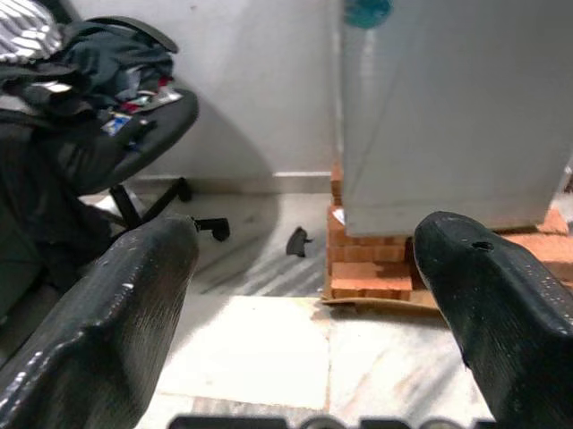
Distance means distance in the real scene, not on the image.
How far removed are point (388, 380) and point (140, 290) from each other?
89.4 centimetres

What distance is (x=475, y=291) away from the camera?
7.5cm

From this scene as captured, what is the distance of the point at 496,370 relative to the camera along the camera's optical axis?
0.07 metres

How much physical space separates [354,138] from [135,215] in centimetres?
82.9

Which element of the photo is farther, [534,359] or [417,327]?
[417,327]

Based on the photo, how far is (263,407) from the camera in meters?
0.83

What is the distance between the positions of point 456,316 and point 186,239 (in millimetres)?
68

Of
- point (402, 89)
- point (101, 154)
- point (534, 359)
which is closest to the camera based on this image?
point (534, 359)

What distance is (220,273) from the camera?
3.802 feet

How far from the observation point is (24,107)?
2.391 ft

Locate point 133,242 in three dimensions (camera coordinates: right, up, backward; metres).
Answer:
(-0.032, -0.006, -0.075)

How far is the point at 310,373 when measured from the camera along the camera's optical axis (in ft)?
2.87

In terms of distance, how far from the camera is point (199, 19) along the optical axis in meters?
1.07

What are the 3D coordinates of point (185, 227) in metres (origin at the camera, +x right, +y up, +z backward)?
(-0.027, -0.004, -0.095)

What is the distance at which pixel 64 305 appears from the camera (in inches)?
2.42

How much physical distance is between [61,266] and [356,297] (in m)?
0.77

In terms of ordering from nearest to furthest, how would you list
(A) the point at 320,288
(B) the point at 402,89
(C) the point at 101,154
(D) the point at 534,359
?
1. (D) the point at 534,359
2. (B) the point at 402,89
3. (C) the point at 101,154
4. (A) the point at 320,288

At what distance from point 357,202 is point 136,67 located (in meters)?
0.67

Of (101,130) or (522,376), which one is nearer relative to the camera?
(522,376)

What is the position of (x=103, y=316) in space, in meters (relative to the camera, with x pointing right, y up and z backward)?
(-0.030, -0.017, -0.058)

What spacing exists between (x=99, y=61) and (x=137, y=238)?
1.00 m

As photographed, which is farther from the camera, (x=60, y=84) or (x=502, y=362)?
(x=60, y=84)

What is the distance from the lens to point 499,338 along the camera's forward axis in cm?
6.8
